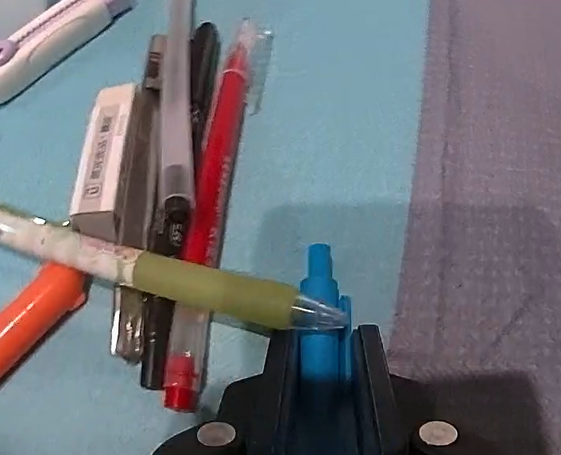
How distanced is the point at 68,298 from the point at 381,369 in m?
0.09

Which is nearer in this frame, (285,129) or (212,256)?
(212,256)

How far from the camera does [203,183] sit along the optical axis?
147mm

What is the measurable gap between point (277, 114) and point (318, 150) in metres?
0.02

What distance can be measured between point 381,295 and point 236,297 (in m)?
0.04

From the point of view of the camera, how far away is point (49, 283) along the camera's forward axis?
0.432 ft

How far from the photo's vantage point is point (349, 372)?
120 mm

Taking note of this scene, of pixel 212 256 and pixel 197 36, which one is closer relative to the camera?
pixel 212 256

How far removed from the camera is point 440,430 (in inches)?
3.10

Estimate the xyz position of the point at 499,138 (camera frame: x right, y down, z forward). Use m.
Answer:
(0.076, -0.031, 0.157)

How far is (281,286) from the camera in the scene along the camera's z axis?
120 mm

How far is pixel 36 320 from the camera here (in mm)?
128

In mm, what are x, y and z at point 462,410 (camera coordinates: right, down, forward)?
(47, 49, 116)

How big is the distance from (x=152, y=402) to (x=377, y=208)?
8.7 cm

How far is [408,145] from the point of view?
0.16 metres

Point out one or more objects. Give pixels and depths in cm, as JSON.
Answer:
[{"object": "green-grip pen", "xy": [137, 267], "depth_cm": 12.5}, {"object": "orange marker", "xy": [10, 339], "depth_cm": 12.4}, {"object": "blue pen", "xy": [316, 434], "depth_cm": 11.5}]

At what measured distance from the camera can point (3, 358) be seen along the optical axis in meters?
0.12

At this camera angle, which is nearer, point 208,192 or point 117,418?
point 117,418
